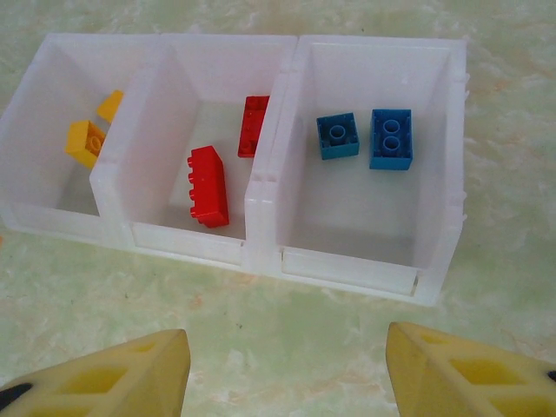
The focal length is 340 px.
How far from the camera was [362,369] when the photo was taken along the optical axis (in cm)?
24.3

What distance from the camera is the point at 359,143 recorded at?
279 millimetres

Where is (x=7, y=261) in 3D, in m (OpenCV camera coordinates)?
(-0.266, 0.052, 0.326)

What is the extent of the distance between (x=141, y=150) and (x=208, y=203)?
0.220ft

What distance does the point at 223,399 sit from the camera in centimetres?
25.1

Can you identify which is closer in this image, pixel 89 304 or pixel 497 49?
pixel 89 304

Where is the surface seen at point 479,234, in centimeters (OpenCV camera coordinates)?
(15.6, 2.0, 26.3)

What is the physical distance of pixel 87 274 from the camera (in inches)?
12.09

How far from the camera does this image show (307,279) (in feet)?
0.786

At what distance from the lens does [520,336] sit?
0.234 m

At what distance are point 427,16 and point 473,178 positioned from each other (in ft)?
0.617

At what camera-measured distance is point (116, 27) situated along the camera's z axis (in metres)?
0.424

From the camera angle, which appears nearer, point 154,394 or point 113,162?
point 154,394

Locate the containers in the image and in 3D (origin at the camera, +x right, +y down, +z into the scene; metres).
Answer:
(261, 205), at (-0.012, -0.002, 0.219)

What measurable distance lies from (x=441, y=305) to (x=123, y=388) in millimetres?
243

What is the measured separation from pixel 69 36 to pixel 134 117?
0.423 feet

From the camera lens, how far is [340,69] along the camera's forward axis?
27.0 centimetres

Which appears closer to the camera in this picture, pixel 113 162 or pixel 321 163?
pixel 113 162
